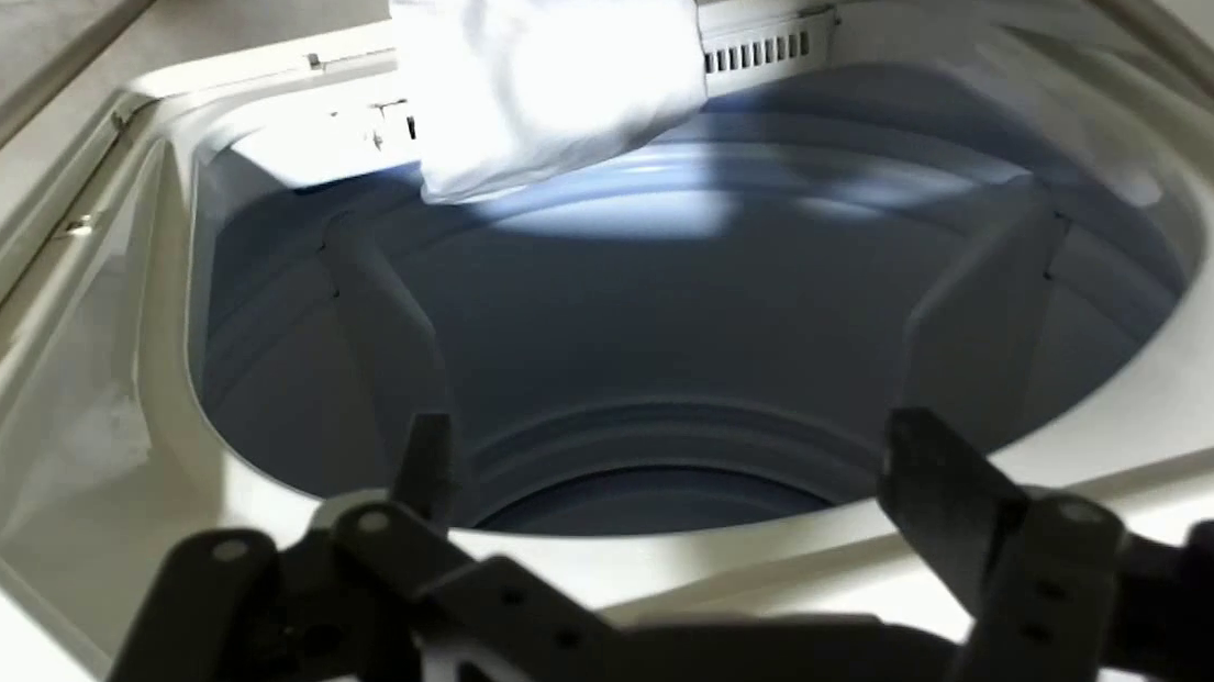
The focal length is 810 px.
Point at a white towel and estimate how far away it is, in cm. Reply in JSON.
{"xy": [548, 70], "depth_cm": 52.7}
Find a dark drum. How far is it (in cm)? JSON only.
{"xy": [669, 301], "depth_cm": 85.5}
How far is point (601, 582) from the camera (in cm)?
25.1
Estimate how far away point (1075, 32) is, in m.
0.450
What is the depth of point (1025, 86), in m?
0.481
